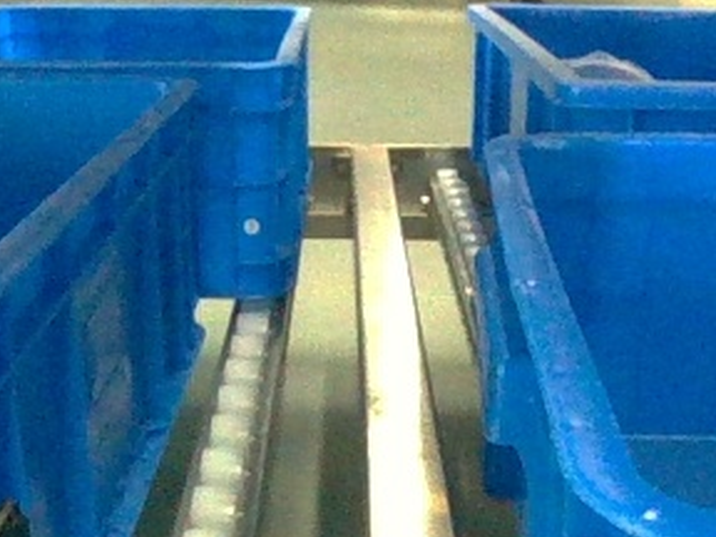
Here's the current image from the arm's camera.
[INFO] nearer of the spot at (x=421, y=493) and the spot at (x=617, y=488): spot at (x=617, y=488)
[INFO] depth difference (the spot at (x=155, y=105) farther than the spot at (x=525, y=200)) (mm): 140
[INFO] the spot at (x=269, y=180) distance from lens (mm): 678
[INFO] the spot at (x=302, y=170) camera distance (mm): 784
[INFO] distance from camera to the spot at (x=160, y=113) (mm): 509
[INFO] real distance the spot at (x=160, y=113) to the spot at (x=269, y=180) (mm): 174
